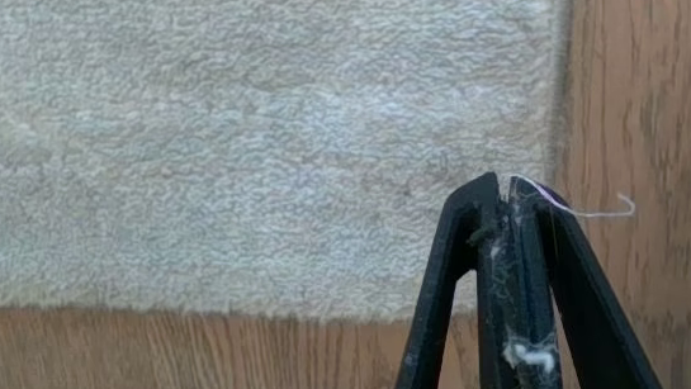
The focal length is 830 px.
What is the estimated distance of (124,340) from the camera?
51.8 cm

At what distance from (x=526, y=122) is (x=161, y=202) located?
0.203 m

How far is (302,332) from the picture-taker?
0.499 metres

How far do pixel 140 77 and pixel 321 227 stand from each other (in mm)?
121

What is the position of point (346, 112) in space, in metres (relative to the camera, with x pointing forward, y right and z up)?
(0.430, 0.002, 0.042)

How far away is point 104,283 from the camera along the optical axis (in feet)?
1.599

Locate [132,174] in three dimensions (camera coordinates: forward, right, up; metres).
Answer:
(0.462, -0.114, 0.010)

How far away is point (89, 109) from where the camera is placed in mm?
452

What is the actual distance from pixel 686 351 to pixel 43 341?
1.298ft

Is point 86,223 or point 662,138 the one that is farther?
point 86,223

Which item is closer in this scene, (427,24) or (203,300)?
(427,24)

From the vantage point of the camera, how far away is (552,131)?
427 millimetres

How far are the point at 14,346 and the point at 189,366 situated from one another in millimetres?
111

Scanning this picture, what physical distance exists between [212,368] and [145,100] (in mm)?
174

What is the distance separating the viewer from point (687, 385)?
0.478 m

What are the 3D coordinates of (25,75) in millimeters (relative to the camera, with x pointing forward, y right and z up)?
(451, -165, 61)

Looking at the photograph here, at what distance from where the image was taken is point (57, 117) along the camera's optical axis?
0.457 meters

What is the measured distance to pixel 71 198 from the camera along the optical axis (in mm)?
473

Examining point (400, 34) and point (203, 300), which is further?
point (203, 300)

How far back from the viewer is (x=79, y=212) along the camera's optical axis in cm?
47.5

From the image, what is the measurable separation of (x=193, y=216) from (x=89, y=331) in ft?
0.385
